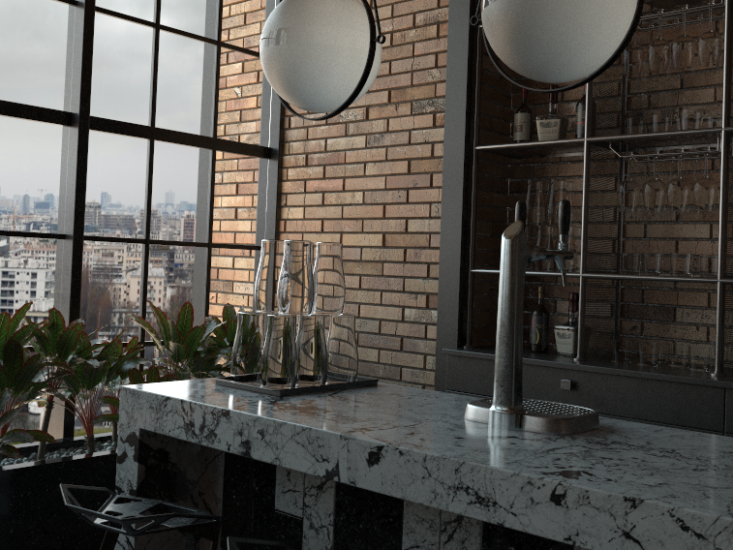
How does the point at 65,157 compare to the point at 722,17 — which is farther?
the point at 65,157

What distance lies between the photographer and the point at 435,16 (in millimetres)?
4096

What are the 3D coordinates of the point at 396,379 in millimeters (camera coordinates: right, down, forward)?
(146, 507, 4213)

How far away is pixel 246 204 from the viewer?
4.71 m

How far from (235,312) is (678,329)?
2.08 m

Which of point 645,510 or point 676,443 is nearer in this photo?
point 645,510

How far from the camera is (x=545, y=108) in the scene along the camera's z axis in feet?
13.6

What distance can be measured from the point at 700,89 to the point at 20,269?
3046 millimetres

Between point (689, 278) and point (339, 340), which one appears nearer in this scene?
point (339, 340)

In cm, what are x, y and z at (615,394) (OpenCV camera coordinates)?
(97, 47, 338)

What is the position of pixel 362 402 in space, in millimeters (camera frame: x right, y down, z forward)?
(-10, 330, 2244)

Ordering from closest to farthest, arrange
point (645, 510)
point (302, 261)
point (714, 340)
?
point (645, 510), point (302, 261), point (714, 340)

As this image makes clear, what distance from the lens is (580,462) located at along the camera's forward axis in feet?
5.36

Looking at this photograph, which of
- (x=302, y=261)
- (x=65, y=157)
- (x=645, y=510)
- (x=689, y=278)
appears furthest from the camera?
(x=65, y=157)

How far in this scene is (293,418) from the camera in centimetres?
196

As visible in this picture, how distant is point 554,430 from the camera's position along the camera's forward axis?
1.90 metres

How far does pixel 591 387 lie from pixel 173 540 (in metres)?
1.80

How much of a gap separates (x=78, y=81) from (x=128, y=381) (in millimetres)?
1382

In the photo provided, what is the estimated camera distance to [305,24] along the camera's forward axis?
2200 mm

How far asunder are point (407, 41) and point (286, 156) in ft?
3.23

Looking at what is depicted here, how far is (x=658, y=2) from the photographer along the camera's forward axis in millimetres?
3562

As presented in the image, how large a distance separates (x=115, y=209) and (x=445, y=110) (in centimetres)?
164

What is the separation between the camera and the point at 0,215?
12.0ft
